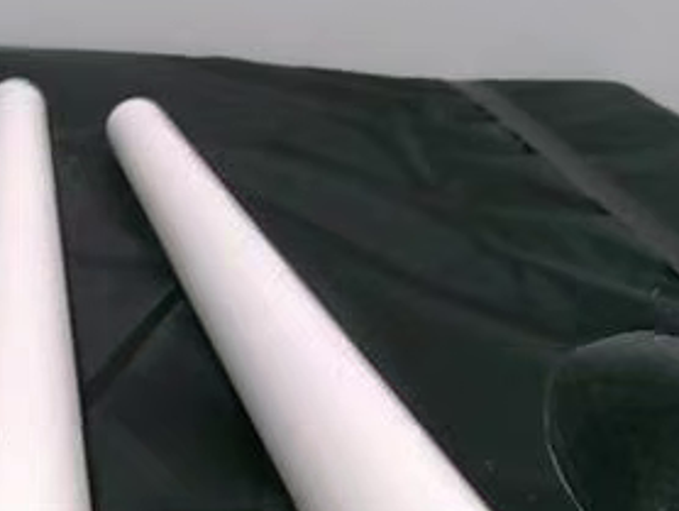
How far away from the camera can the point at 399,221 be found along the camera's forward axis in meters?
0.367

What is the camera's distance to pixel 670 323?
315 millimetres

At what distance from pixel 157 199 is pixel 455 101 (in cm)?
21.5

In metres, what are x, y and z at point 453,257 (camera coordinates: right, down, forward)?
(0.038, 0.001, 0.347)

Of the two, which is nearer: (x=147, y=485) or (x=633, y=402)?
(x=633, y=402)

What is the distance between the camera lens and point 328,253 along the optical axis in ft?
1.121

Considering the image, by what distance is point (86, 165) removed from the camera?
1.238 feet

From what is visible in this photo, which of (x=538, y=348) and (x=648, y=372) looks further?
(x=538, y=348)

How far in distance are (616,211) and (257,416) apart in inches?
8.52

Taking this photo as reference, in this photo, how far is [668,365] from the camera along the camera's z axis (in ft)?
0.298

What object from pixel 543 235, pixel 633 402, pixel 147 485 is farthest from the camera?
pixel 543 235

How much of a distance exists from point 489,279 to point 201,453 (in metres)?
0.133

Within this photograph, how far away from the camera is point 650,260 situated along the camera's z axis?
0.354m

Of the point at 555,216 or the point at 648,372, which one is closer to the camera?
the point at 648,372

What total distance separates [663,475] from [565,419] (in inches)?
0.58

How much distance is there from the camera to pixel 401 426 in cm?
20.5

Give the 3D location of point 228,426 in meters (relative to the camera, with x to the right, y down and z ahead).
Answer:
(-0.029, 0.044, 0.250)

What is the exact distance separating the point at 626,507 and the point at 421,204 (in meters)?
0.294

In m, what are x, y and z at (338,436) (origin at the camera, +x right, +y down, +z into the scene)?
(-0.001, 0.036, 0.198)

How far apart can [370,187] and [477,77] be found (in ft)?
0.485

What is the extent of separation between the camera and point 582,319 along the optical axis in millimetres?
317

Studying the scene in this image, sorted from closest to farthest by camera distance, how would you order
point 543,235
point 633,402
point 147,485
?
point 633,402, point 147,485, point 543,235

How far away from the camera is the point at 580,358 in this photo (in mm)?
98
